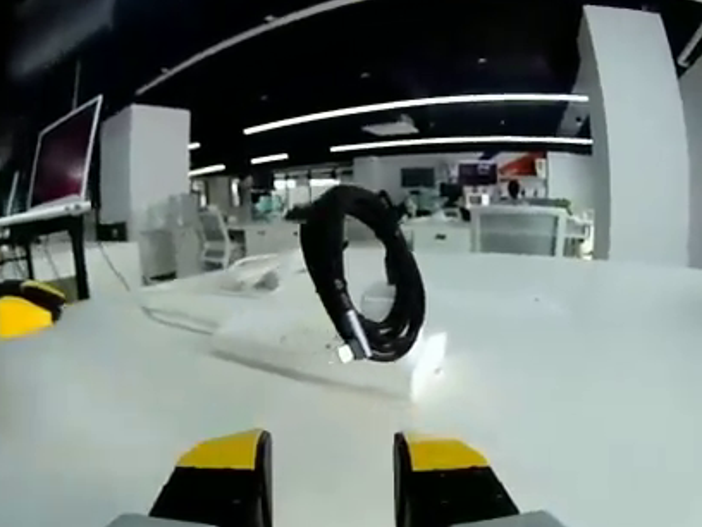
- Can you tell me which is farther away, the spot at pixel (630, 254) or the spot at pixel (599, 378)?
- The spot at pixel (630, 254), I'd say.
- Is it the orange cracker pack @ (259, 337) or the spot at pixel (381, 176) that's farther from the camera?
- The camera can't see the orange cracker pack from here.
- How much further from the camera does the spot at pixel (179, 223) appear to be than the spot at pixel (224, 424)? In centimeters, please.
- Approximately 375 cm.
